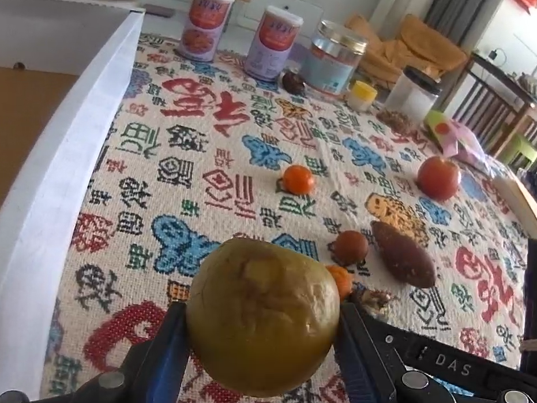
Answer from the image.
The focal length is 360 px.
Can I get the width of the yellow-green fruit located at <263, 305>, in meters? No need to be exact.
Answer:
0.05m
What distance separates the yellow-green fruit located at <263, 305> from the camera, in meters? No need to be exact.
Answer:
0.10m
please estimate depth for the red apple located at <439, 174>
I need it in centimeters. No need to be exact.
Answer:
47cm
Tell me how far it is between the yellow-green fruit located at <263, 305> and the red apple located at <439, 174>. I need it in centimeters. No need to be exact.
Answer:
46cm
